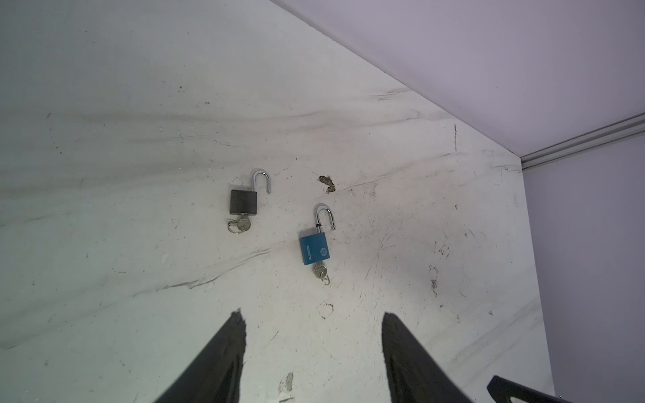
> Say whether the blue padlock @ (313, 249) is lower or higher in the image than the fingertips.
Higher.
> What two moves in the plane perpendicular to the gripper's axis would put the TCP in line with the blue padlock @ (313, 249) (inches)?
Left: 0.1 inches, then down: 4.2 inches.
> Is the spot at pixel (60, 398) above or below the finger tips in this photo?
Below.
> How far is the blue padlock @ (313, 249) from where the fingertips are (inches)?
8.3 inches.
